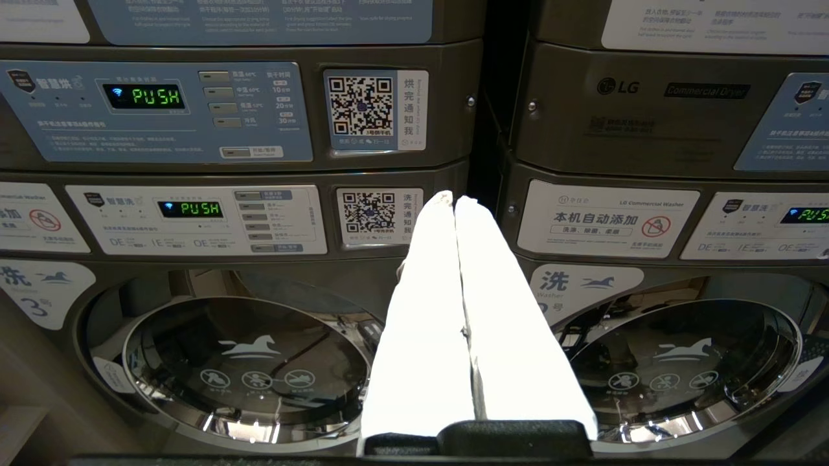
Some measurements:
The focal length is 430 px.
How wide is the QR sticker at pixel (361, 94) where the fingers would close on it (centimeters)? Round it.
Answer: 6
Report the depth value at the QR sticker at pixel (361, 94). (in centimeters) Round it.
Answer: 41
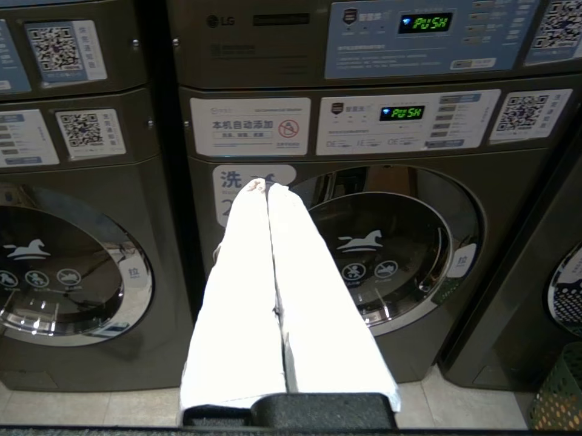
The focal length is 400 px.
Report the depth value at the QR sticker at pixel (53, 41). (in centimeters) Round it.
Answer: 57
